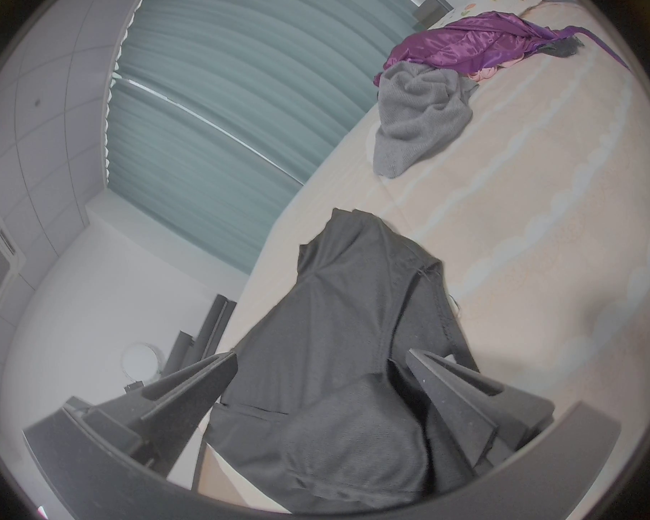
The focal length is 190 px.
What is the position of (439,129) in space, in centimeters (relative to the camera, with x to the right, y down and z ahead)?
(14.2, -16.1, 18.0)

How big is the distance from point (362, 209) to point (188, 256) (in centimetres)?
255.5

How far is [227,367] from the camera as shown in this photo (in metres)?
0.077

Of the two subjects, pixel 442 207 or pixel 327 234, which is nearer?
pixel 442 207

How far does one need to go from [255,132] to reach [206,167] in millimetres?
646

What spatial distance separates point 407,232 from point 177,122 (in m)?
2.104

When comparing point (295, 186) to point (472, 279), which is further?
point (295, 186)

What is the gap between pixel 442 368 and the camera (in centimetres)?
6.3

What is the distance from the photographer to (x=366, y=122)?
0.713 meters

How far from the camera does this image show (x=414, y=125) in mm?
197

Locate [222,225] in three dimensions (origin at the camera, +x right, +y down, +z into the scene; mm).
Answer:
(-1227, -420, 2022)

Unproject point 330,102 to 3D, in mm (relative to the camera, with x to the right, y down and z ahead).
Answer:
(49, -1138, 1099)

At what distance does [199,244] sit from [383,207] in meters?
2.719

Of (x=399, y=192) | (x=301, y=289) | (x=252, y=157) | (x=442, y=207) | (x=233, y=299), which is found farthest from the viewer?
(x=233, y=299)

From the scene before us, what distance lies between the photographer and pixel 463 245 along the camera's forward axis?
127 millimetres

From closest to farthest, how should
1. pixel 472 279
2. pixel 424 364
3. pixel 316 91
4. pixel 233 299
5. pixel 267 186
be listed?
pixel 424 364 → pixel 472 279 → pixel 316 91 → pixel 267 186 → pixel 233 299

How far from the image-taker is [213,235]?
2150 millimetres

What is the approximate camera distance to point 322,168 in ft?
3.206

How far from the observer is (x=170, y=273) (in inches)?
74.48

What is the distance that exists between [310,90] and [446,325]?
1577 millimetres

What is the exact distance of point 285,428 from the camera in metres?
0.154

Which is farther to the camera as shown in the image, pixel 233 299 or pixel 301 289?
pixel 233 299

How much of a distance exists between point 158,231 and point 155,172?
78.8 cm
